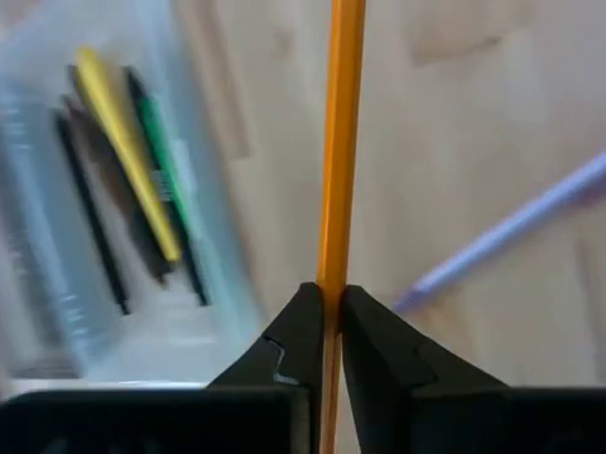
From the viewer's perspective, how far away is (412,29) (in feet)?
0.568

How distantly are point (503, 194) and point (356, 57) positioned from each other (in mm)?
118

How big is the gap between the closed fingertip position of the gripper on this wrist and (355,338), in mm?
29

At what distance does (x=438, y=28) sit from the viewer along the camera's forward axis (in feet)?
0.553

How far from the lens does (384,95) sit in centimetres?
18.4

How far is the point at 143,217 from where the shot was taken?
246 mm

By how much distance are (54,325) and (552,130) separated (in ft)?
1.233

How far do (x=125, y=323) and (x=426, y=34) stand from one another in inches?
10.30

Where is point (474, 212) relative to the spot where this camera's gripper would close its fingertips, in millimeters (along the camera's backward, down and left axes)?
(-76, -27, -69)

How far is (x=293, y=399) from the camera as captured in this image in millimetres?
36

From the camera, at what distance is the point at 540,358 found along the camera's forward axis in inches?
7.24

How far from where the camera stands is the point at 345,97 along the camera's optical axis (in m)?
0.092

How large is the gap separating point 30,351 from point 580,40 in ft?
1.417

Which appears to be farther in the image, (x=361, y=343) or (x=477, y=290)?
(x=477, y=290)

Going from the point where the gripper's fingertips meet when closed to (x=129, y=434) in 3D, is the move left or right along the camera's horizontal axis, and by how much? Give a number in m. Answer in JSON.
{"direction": "left", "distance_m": 0.023}

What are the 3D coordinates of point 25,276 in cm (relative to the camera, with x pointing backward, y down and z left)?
(-34.4, 4.3, 23.9)

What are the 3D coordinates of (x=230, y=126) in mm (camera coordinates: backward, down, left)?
(-222, -55, 40)

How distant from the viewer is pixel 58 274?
0.837 ft

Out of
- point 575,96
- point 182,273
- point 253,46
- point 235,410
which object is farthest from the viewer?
point 182,273

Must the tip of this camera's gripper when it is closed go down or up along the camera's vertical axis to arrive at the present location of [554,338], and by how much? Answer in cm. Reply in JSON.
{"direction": "down", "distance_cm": 2.9}

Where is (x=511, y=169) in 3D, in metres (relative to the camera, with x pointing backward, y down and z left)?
(-0.176, -0.024, -0.089)

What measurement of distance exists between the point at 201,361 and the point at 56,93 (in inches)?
7.99

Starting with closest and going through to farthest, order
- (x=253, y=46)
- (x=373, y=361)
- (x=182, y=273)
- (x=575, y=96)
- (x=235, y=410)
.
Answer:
(x=235, y=410), (x=373, y=361), (x=575, y=96), (x=253, y=46), (x=182, y=273)

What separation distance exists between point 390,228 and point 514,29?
98 mm

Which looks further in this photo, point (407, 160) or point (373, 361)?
point (407, 160)

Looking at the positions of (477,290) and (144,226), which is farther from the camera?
(144,226)

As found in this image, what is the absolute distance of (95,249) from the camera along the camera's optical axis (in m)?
0.275
